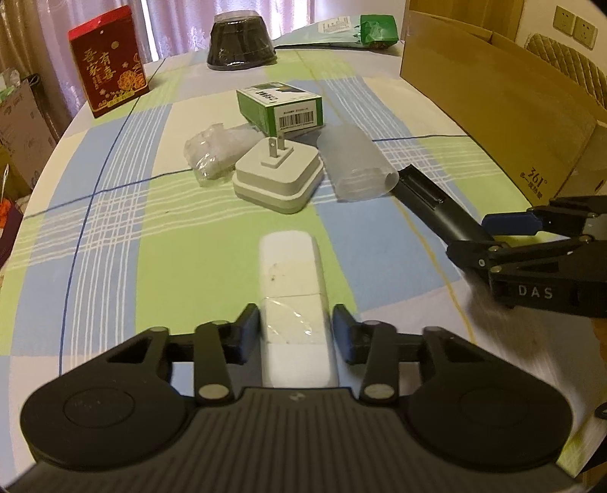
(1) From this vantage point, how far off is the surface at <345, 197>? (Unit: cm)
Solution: 22.6
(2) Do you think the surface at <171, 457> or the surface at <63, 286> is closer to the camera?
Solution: surface at <171, 457>
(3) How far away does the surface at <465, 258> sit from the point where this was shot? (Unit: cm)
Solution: 16.7
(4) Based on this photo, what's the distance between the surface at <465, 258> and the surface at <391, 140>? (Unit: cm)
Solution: 16.7
